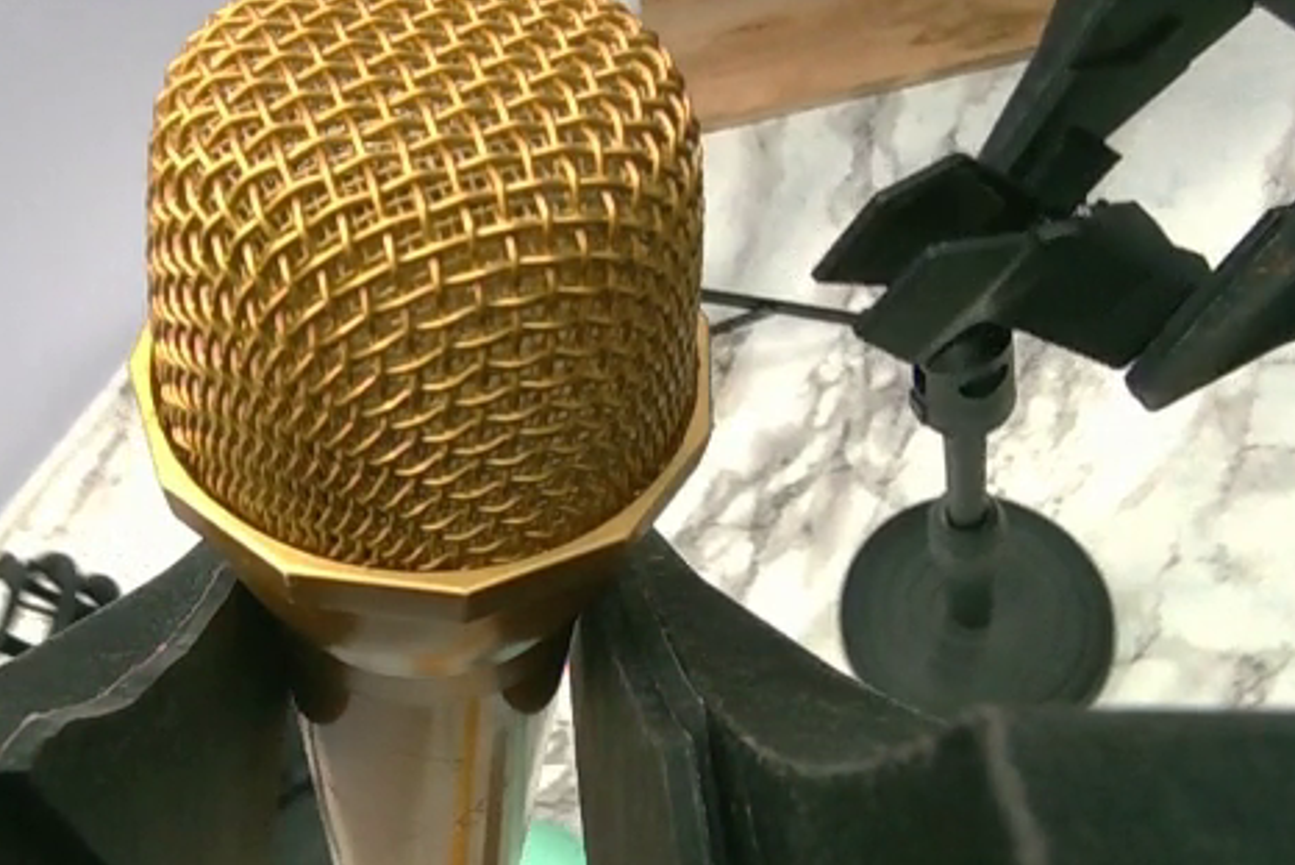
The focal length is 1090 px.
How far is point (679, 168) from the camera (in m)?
0.084
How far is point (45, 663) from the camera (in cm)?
8.6
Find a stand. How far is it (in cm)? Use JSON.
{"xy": [976, 602], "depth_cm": 43.3}
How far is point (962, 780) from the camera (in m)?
0.033
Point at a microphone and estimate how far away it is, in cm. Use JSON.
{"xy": [421, 362], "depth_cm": 7.8}
